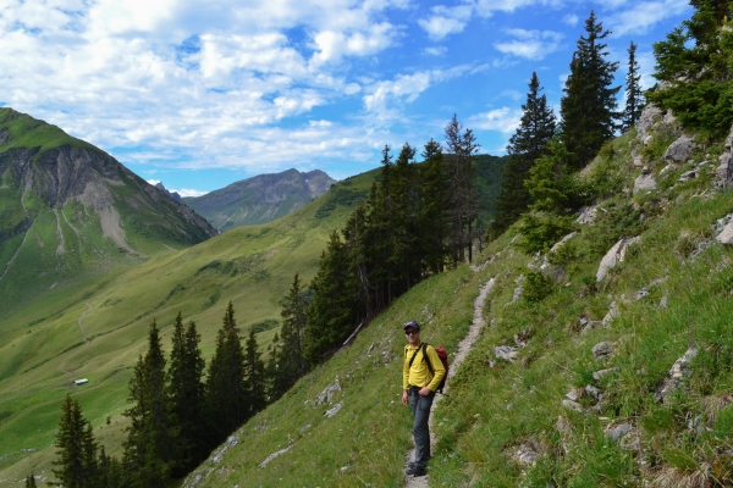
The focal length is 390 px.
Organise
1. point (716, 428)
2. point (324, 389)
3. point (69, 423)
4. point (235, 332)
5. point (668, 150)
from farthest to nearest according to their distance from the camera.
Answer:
1. point (235, 332)
2. point (69, 423)
3. point (324, 389)
4. point (668, 150)
5. point (716, 428)

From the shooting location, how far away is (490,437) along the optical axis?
716 cm

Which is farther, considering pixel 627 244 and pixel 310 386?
pixel 310 386

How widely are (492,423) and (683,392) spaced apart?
3684mm

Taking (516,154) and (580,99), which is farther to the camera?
(516,154)

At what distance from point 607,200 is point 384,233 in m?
28.9

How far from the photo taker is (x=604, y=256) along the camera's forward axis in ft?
38.1

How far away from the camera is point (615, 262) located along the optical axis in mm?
10625

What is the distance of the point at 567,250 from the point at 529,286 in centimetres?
186

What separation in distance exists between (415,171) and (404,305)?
16.3 meters

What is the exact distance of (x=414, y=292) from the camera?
122 feet

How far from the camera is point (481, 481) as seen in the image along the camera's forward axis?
20.5 feet

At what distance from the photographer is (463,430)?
896 cm

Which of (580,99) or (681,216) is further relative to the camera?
(580,99)

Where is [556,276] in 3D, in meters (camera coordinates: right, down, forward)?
(6.59, 1.12, 13.38)

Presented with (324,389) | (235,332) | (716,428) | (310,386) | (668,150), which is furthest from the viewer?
(235,332)

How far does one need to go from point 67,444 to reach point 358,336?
3486 cm

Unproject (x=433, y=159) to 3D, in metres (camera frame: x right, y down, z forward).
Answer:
(7.24, -9.23, 41.91)

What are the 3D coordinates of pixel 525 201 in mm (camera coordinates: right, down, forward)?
(18150, -4798, 43875)

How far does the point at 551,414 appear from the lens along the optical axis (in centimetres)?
626

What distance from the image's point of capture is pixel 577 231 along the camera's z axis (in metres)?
14.4

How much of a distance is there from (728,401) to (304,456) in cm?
1570

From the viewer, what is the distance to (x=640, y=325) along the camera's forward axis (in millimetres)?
6648
